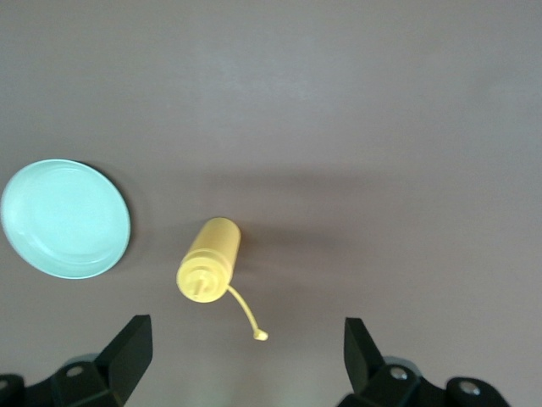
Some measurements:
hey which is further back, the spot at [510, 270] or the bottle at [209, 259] The spot at [510, 270]
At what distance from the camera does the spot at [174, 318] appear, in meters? Around 0.591 meters
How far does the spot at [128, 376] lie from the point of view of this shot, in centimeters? Around 12.6 centimeters
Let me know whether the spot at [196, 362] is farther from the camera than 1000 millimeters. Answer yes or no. No
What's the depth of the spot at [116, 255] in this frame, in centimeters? Around 53.8 centimeters
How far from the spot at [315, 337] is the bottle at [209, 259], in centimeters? Around 31.9 centimeters
